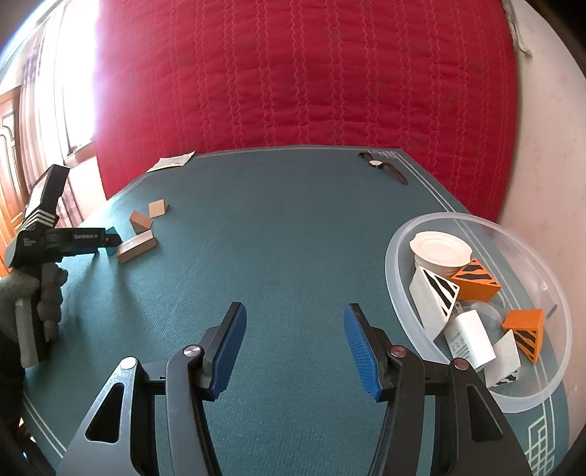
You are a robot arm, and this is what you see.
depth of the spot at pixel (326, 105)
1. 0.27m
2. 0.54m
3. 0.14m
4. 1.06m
2
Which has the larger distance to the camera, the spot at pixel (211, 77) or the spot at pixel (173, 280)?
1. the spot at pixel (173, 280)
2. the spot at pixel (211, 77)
2
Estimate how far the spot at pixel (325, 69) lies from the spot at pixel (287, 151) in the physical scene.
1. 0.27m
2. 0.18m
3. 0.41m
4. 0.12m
1
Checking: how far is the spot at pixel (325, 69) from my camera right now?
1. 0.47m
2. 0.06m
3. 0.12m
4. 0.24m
1
